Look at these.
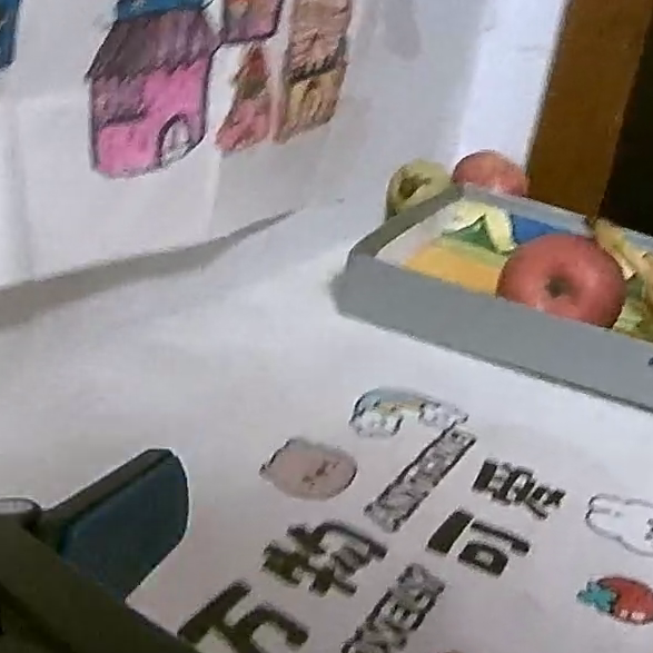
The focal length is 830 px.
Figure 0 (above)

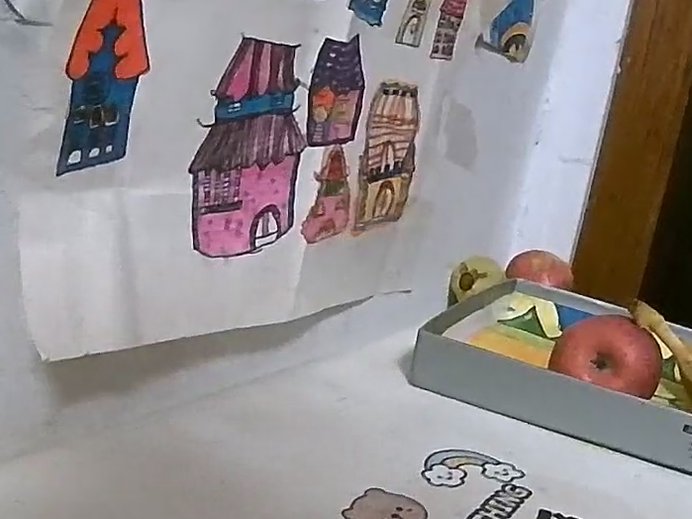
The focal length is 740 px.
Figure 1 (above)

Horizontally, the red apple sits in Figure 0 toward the right.
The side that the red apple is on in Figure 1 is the right.
